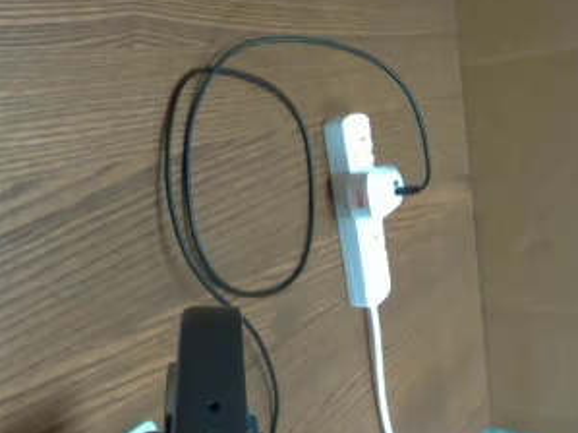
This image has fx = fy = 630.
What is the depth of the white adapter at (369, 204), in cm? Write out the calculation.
True size ~ 20.4 cm
Edge pixels: (358, 115), (382, 299)
Size in the image = sqrt((382 - 358)**2 + (299 - 115)**2) = 186 px
Depth = focal length * true size / size in the image = 630 * 20.4 / 186 = 69.1 cm
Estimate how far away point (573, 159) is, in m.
0.878
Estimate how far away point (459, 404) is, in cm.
94.4
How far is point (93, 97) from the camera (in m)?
0.436
